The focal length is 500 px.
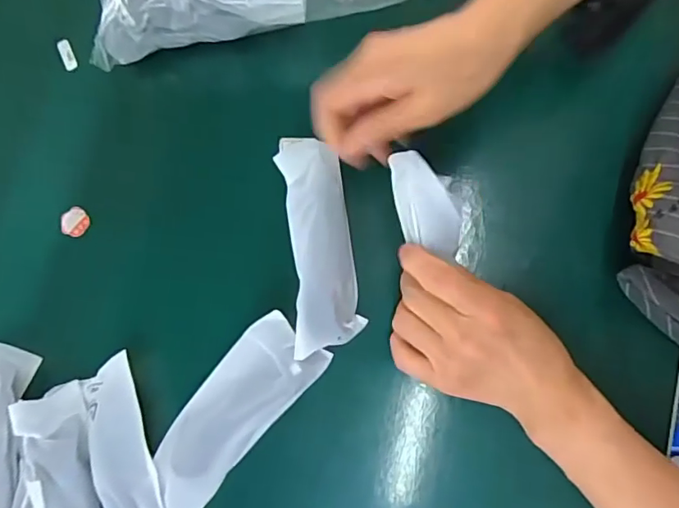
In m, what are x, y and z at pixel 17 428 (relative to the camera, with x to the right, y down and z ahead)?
(-0.222, 0.120, 0.347)

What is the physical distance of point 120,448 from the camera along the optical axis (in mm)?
344

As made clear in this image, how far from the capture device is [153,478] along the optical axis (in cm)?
33.8

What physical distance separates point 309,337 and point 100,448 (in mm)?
161

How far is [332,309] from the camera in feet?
1.143

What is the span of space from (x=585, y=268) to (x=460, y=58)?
0.183 meters

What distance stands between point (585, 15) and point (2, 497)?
1.701 ft

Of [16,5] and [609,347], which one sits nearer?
[609,347]

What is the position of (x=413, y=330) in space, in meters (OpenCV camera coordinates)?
(0.047, 0.049, 0.319)

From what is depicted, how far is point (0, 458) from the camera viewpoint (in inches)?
14.09

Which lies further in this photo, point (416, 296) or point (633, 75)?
point (633, 75)

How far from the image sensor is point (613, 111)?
38.1 cm

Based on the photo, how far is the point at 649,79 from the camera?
1.247ft

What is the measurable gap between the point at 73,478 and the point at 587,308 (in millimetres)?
384

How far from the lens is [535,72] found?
0.368m

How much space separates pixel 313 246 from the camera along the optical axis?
35.6 centimetres

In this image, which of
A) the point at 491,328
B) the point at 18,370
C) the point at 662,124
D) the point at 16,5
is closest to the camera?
the point at 491,328

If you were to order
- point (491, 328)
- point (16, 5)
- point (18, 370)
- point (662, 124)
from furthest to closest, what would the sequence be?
1. point (16, 5)
2. point (18, 370)
3. point (662, 124)
4. point (491, 328)

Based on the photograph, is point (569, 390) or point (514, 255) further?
point (514, 255)

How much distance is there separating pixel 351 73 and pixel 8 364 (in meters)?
0.321

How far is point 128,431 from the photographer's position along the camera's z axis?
0.348 metres

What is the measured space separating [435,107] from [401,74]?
1.15 inches

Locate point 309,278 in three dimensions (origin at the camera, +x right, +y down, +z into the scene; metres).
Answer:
(-0.021, 0.017, 0.352)
